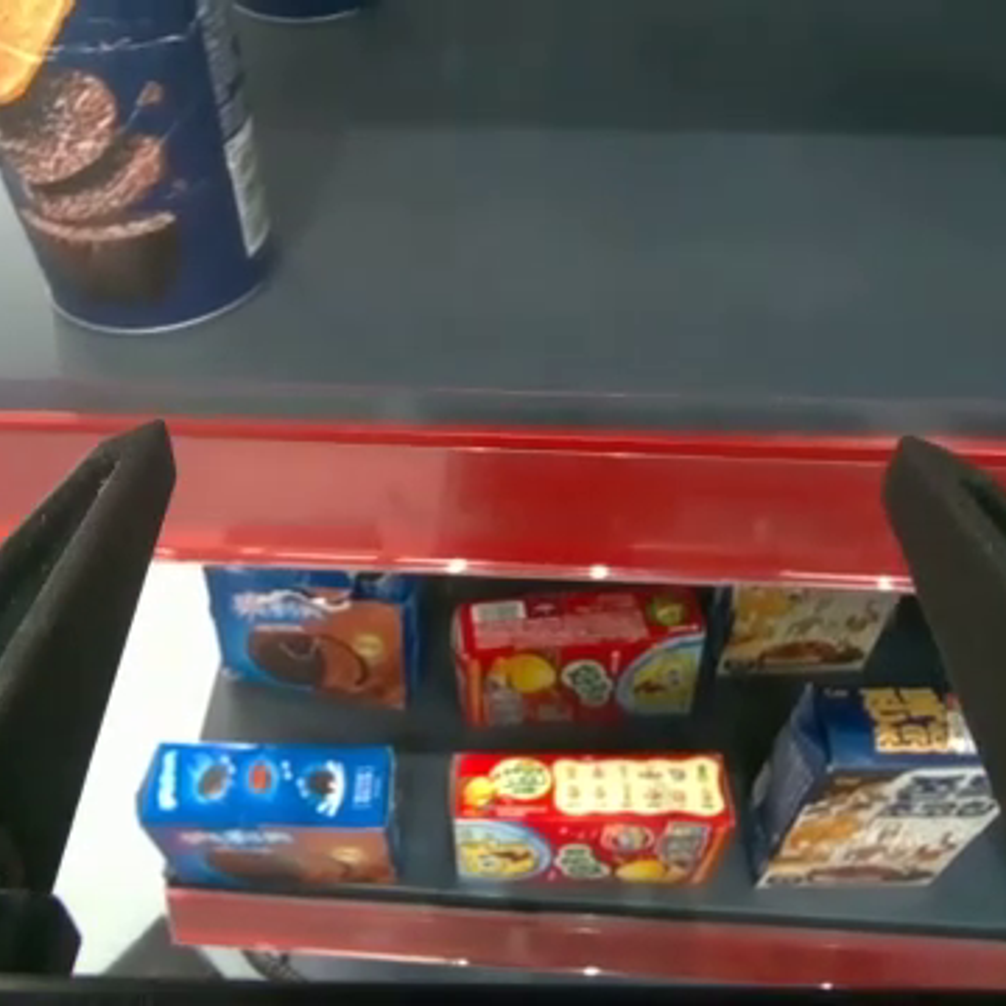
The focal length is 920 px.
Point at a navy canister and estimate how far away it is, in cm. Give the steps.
Pixel: (121, 169)
Edges: (1, 175), (252, 123)
Size in the image = sqrt((252 - 1)**2 + (175 - 123)**2) = 256 px
Actual size ~ 6.1 cm
Depth = focal length * actual size / size in the image = 920 * 6.1 / 256 = 21.9 cm
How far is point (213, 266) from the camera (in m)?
0.236
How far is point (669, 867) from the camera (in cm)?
50.0
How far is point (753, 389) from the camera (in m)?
0.222
